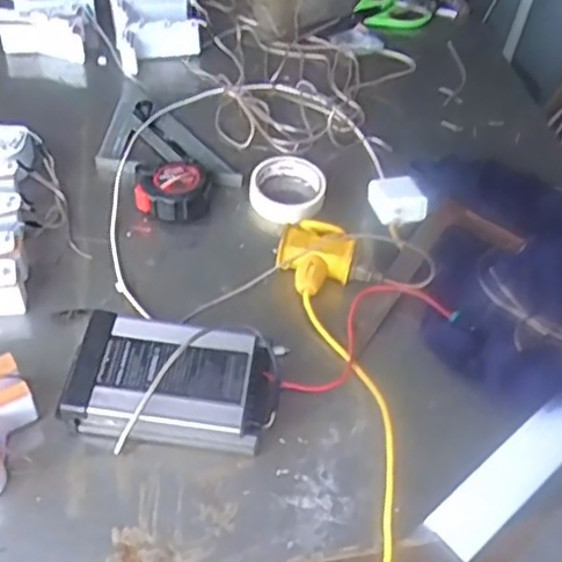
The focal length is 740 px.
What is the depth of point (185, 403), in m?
0.677
